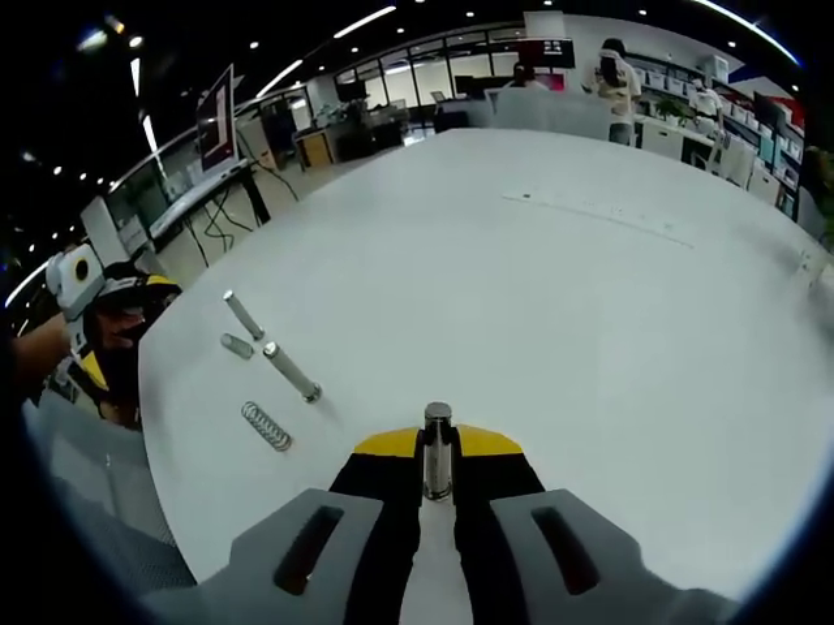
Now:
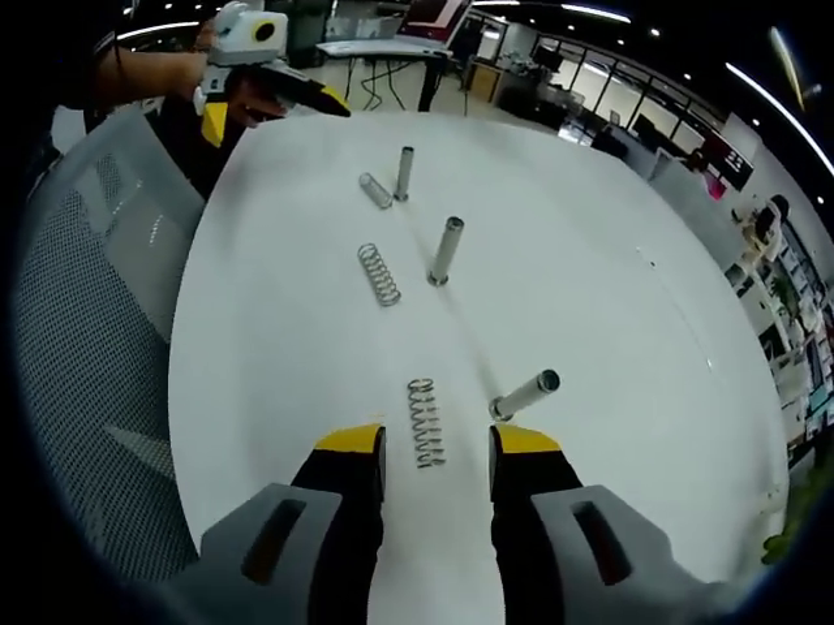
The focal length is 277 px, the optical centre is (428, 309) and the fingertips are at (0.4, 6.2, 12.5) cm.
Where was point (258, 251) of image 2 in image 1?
[189, 455]
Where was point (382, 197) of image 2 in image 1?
[244, 348]
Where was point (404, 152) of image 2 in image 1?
[229, 303]
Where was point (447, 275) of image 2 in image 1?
[318, 386]
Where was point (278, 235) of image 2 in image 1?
[194, 433]
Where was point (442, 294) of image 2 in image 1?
[320, 408]
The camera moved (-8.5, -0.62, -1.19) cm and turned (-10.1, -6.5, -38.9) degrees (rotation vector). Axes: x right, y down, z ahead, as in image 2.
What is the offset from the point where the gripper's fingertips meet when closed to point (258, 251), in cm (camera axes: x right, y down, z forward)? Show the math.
Match in image 1: (189, 455)
Lens distortion: too large to triangulate
Estimated depth: about 19.8 cm
Right of the camera: about -14.3 cm
Down from the camera: about -4.8 cm
Offset = (right, down, depth) - fingertips = (-14.3, -4.8, 19.8) - (0.4, 6.2, 12.5) = (-14.7, -11.0, 7.3) cm
Between the fingers? no
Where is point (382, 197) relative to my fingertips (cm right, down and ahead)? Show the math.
Match in image 1: (244, 348)
Lens distortion: too large to triangulate
Estimated depth: about 25.5 cm
Right of the camera: about -4.5 cm
Down from the camera: about -11.1 cm
Offset = (right, down, depth) - fingertips = (-4.5, -11.1, 25.5) - (0.4, 6.2, 12.5) = (-4.9, -17.3, 13.0) cm
Between the fingers? no
